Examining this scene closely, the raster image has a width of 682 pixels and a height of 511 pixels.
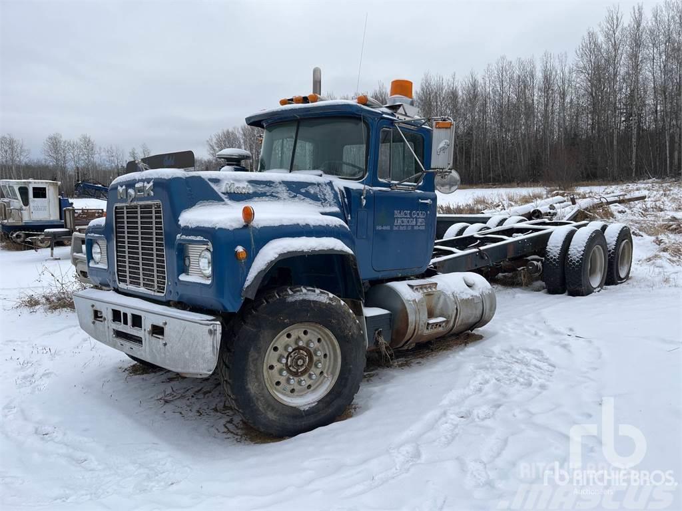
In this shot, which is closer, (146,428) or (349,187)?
(146,428)

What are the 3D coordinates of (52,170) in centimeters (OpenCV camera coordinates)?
(-4444, -1310, 7681)

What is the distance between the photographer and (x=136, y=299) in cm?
406

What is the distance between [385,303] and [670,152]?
1824 inches

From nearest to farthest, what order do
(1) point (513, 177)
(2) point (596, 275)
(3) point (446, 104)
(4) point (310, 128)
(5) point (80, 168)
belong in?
1. (4) point (310, 128)
2. (2) point (596, 275)
3. (1) point (513, 177)
4. (3) point (446, 104)
5. (5) point (80, 168)

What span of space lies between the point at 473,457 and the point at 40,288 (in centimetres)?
986

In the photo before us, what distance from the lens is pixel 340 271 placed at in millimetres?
4375

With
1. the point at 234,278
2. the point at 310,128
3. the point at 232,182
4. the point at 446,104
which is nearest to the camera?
the point at 234,278

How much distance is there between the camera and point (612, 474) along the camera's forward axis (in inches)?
112

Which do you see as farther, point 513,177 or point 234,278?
point 513,177

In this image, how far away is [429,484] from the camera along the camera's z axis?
9.38ft

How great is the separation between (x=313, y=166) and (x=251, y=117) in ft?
3.41

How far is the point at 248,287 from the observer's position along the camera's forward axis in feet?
11.1

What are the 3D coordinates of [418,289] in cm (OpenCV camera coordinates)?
(80, 35, 512)

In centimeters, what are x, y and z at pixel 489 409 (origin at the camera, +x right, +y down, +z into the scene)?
(114, 119, 383)

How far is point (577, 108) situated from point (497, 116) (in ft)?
26.0

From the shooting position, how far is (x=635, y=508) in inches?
102

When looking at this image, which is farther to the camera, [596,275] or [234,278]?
[596,275]

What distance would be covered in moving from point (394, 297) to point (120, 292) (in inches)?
99.6

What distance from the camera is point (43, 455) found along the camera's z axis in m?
3.51

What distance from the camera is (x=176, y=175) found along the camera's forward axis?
3.71m

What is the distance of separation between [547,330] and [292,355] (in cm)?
352

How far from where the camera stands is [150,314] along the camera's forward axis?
362 cm
